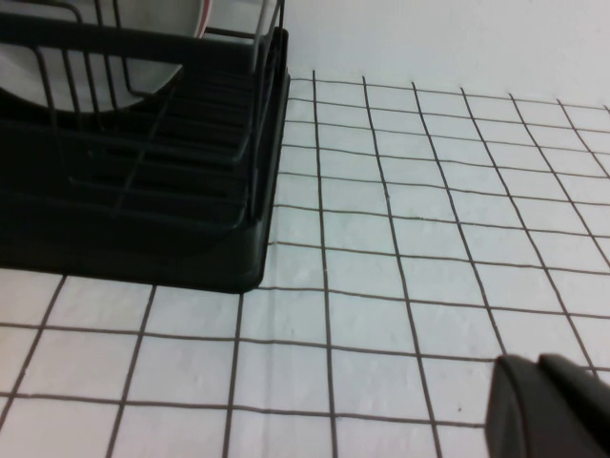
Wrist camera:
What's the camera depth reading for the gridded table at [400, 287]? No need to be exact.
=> 0.38m
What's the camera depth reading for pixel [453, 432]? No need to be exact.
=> 0.31m
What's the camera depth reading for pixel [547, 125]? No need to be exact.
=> 0.59m
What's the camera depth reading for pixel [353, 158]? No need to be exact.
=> 0.49m
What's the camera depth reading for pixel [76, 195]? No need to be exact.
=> 0.33m
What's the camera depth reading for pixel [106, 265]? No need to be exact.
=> 0.35m
